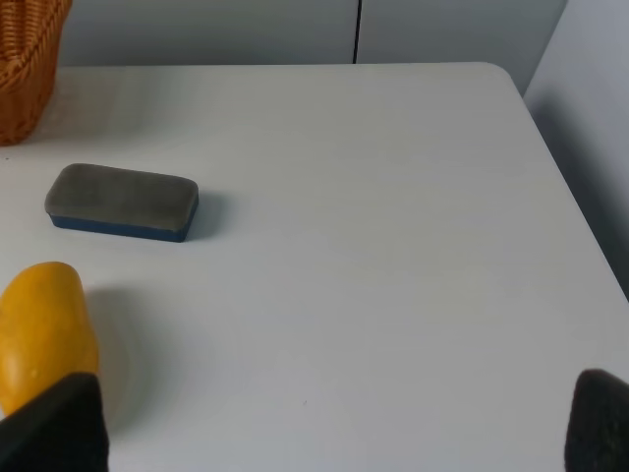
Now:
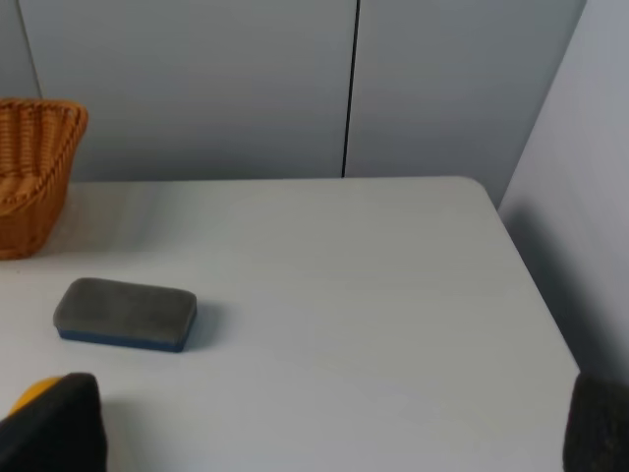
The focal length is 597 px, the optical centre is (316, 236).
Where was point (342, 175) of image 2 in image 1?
[353, 64]
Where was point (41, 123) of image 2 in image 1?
[24, 0]
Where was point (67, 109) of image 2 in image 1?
out of view
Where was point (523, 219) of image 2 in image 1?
[548, 111]
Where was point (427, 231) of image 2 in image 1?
[445, 119]
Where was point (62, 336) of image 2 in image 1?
[55, 224]
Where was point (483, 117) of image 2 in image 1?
out of view
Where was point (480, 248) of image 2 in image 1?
[502, 137]
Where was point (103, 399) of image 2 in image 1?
[102, 288]
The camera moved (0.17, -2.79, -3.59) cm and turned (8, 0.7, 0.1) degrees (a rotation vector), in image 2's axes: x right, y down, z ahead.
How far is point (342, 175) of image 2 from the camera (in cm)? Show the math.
Match in image 1: (353, 64)
Lens distortion: small
Corrected for the turn = (353, 64) rotated by (-8, -0.7, -0.1) degrees = (344, 151)
Parallax in y = 151 − 175 = -24 px
Pixels from centre = 151 − 236 = -85 px
Depth = (focal length × move down − pixels from centre × move ahead) / parallax = (597 × (-2.79) − (-85) × (-3.59)) / (-24) = (-1665.63 − 305.15) / (-24) = -1970.78 / (-24) = 82.1 cm
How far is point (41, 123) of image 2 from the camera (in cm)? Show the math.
Match in image 1: (24, 0)
Lens distortion: small
Corrected for the turn = (24, 0) rotated by (-8, -0.7, -0.1) degrees = (28, 91)
Parallax in y = 91 − 123 = -32 px
Pixels from centre = 91 − 236 = -145 px
Depth = (focal length × move down − pixels from centre × move ahead) / parallax = (597 × (-2.79) − (-145) × (-3.59)) / (-32) = (-1665.63 − 520.55) / (-32) = -2186.18 / (-32) = 68.3 cm
